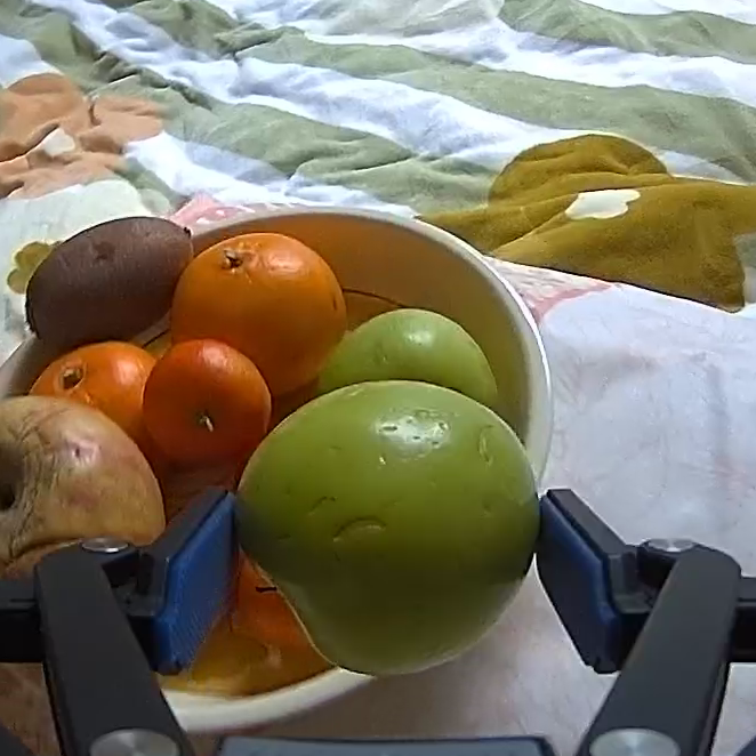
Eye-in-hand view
Give three numbers, x, y, z, in centimeters: the position of the tangerine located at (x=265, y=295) relative to the camera, with axes x right, y down, z forward.
(-3.7, -0.3, 27.4)

